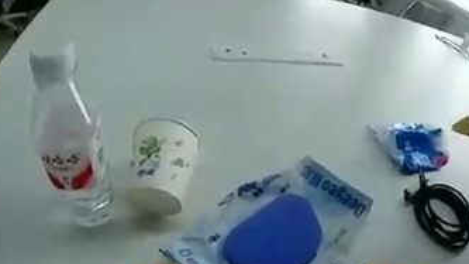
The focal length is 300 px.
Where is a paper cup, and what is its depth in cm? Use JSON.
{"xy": [161, 165], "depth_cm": 24.9}
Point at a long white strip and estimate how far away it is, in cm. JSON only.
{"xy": [275, 55], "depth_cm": 58.6}
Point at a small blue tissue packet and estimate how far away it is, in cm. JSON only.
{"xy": [414, 146], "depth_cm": 44.7}
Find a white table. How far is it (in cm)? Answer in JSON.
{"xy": [261, 110], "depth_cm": 43.8}
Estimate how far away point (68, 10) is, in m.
0.582
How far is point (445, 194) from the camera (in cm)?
38.0
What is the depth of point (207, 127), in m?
0.384
